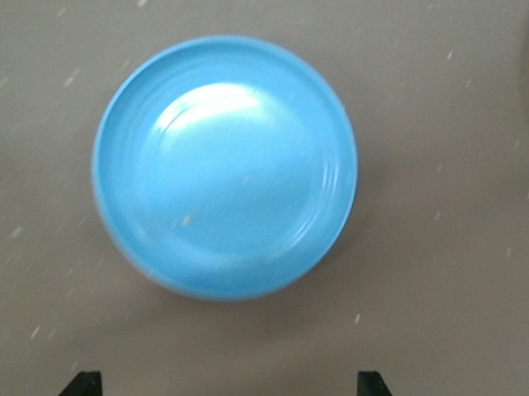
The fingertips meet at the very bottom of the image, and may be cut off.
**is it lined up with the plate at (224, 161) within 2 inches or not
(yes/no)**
No.

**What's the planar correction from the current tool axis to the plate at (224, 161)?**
1.7 centimeters left / 9.0 centimeters up.

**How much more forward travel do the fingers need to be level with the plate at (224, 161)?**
~18.8 centimeters.

